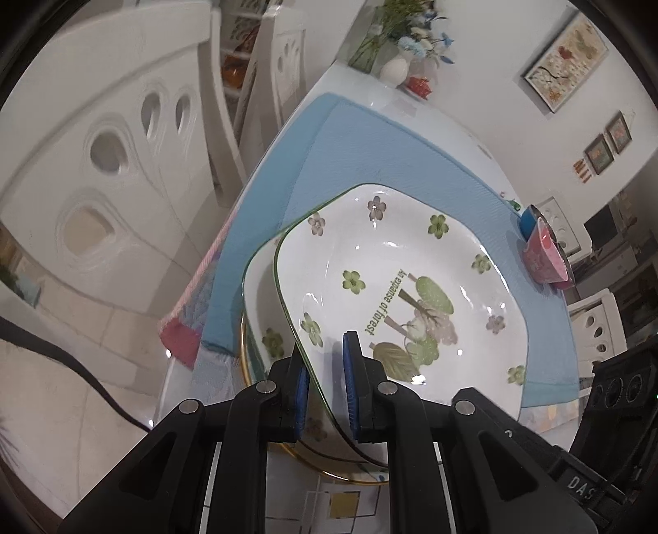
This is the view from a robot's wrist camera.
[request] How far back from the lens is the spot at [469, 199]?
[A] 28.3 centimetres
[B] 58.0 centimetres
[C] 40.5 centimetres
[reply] [C]
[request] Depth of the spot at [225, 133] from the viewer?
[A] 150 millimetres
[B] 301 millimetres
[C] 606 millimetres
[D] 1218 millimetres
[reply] [B]
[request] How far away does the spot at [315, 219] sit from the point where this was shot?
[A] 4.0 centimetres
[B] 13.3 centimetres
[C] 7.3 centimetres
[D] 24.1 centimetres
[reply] [B]
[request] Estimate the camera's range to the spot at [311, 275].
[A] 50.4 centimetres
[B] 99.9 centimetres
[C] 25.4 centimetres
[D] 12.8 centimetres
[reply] [D]
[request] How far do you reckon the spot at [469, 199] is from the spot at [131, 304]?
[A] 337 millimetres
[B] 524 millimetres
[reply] [B]
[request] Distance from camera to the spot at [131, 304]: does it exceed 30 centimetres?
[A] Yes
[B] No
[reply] [B]
